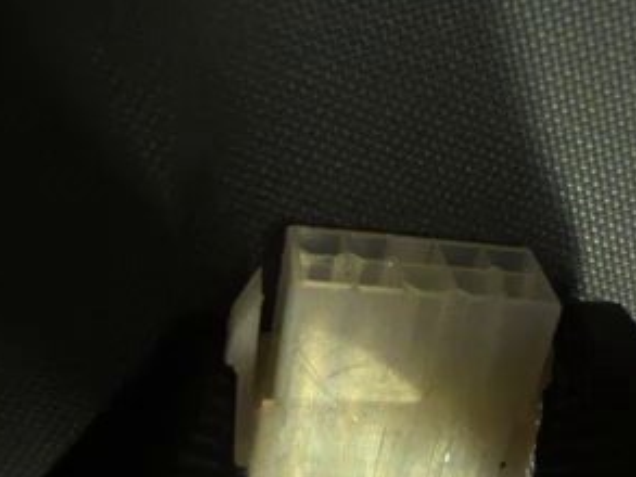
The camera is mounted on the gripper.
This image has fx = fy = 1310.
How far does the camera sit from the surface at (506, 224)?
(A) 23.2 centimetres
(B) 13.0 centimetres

(B)

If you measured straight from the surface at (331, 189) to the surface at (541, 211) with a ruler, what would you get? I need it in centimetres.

2.1 centimetres

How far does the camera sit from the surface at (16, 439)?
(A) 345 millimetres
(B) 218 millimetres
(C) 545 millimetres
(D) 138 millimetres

(D)

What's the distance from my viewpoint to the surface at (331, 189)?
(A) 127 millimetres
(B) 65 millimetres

(A)

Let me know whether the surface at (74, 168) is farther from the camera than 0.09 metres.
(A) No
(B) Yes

(B)

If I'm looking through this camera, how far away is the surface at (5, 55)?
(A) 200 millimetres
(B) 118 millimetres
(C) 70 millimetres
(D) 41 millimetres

(B)

